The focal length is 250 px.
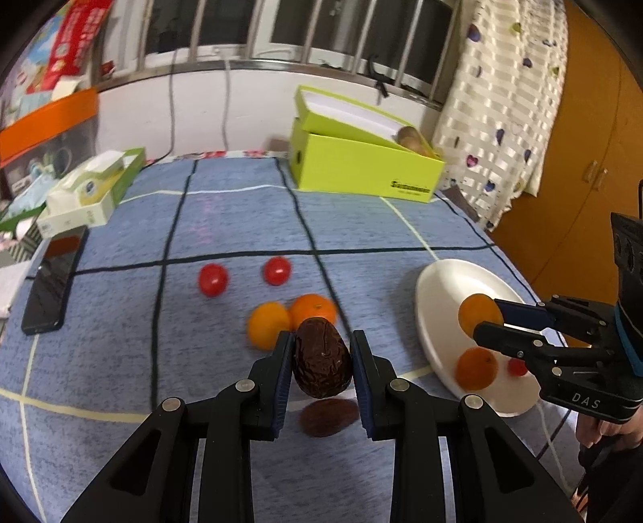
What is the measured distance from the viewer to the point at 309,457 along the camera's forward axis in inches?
5.04

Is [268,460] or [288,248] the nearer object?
[268,460]

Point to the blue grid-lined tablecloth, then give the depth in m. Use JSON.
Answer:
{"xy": [225, 225], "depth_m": 0.277}

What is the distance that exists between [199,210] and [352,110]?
35.7 cm

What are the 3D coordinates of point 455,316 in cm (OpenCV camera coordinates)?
(14.6, 4.6, 23.7)

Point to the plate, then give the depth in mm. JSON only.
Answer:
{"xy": [504, 397], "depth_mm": 171}

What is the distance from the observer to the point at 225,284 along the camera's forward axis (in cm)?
20.4

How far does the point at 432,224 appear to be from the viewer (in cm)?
38.6

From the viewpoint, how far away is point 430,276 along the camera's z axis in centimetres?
24.8

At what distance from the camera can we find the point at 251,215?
0.301 meters

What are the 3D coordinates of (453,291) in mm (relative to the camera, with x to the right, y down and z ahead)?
(157, 21, 264)

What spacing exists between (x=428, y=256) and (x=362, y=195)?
0.538ft

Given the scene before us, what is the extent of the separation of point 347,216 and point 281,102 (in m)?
0.406

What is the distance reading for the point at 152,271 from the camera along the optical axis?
0.207 m

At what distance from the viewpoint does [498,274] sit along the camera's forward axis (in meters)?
0.322

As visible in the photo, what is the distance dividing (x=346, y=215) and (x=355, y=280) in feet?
0.413

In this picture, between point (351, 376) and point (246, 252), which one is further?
point (246, 252)

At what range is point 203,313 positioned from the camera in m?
0.190

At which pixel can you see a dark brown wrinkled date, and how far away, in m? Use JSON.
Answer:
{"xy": [322, 356], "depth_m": 0.104}

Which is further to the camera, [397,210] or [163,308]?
[397,210]
